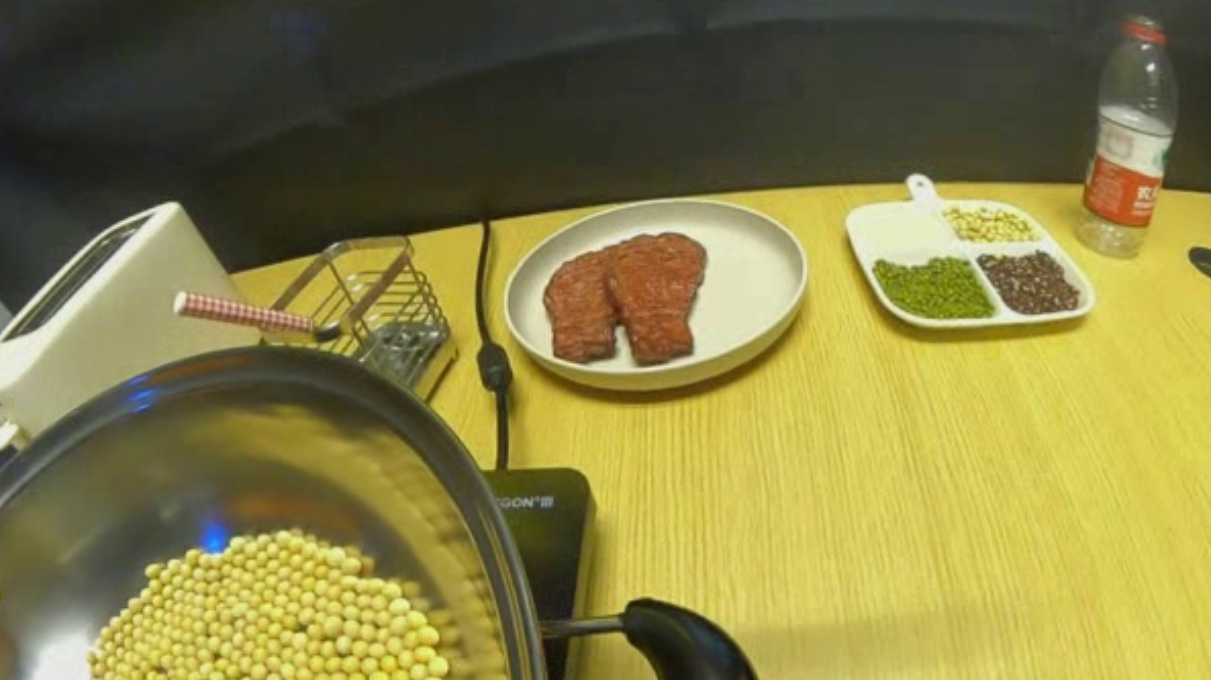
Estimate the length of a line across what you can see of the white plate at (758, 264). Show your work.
Actual size: about 20.7 cm
Edges: (505, 295), (803, 295)
Apparent size = 803 - 505 = 298 px
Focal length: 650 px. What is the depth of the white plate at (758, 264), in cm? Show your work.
Depth = focal length * actual size / apparent size = 650 * 20.7 / 298 = 45.2 cm
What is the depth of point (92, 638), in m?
0.20
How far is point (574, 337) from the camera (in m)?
0.41
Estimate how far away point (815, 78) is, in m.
0.45
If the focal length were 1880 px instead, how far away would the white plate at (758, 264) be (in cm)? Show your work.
Depth = focal length * actual size / apparent size = 1880 * 20.7 / 298 = 130.6 cm
